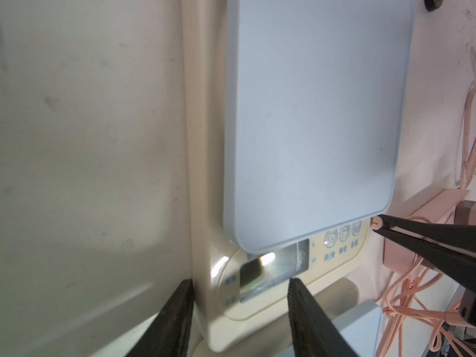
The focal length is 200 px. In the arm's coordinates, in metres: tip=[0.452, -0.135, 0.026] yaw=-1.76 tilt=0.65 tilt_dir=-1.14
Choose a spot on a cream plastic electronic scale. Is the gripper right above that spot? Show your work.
Cream plastic electronic scale: pixel (293, 110)
Spot straight below the gripper: (243, 289)
Offset right in the image ≈ 0.013 m
Offset up in the image ≈ 0.076 m
Image right, in the arm's axes = (cos(yaw), sin(yaw)) = (cos(-1.76), sin(-1.76)) = (-0.188, -0.982)
Image up, in the arm's axes = (-sin(yaw), cos(yaw)) = (0.982, -0.188)
Move = offset right × image right + offset up × image up = 0.013 × (-0.188, -0.982) + 0.076 × (0.982, -0.188) = (0.072, -0.027) m
Target = tip + move = (0.452, -0.135) + (0.072, -0.027) = (0.524, -0.162) m
Distance to move = √(0.072² + (-0.027)²) = 0.077 m
Lined up (within 0.02 m)? 0.077 ≥ 0.02, so no
